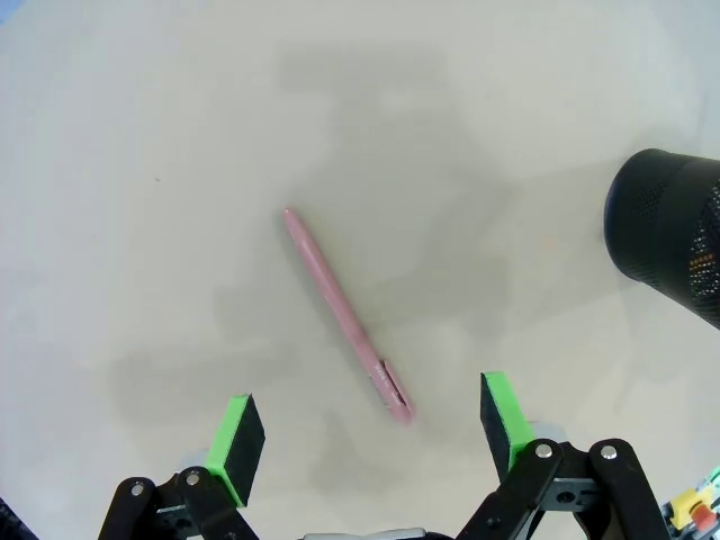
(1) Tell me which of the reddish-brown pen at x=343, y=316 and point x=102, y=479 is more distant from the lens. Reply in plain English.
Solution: Point x=102, y=479 is further away.
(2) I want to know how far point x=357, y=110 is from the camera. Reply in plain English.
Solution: Looks like 18.3 cm.
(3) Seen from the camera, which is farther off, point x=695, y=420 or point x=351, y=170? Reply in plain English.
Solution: It's point x=695, y=420.
